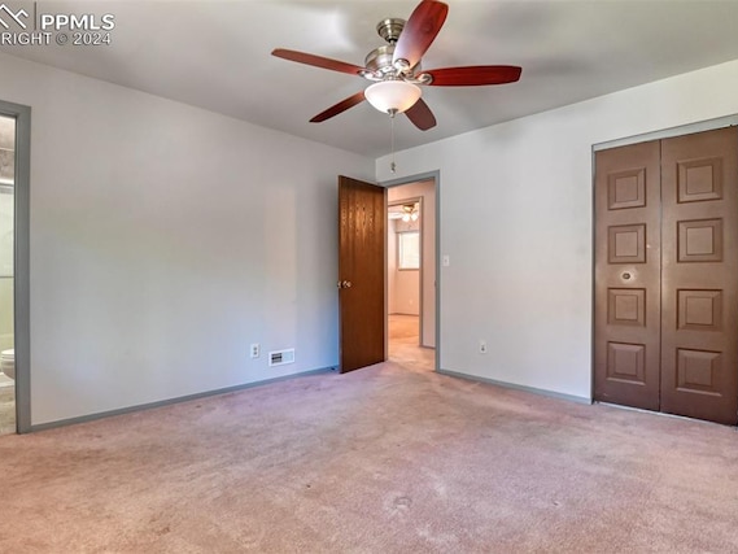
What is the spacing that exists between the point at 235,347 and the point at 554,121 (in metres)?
3.44

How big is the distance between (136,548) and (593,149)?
3841 millimetres

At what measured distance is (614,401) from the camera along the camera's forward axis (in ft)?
10.5

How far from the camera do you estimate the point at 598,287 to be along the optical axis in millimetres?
3271

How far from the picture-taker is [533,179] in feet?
11.8

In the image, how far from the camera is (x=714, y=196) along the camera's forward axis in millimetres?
2760

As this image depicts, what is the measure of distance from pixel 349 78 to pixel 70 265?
2337mm

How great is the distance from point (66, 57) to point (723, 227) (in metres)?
4.49

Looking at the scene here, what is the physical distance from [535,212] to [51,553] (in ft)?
12.3

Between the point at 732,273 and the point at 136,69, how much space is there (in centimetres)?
426

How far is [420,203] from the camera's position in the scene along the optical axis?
5980 mm

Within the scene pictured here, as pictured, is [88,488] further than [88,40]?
No

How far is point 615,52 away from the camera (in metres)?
2.52

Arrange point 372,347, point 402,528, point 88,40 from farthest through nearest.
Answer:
1. point 372,347
2. point 88,40
3. point 402,528

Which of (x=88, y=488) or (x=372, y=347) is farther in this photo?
(x=372, y=347)

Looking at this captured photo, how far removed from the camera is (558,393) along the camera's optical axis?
3422mm

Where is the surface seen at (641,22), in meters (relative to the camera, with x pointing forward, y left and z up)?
(2.21, -1.50, 1.40)

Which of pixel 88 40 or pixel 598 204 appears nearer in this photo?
pixel 88 40

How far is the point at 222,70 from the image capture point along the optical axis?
2.71 metres

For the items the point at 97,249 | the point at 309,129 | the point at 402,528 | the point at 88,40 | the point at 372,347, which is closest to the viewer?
the point at 402,528

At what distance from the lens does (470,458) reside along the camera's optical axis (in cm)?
226

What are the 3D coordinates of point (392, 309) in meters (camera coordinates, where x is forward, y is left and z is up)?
(9.81, -0.57, -0.80)

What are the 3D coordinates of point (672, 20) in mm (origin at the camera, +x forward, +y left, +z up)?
(2190, -1660, 1406)
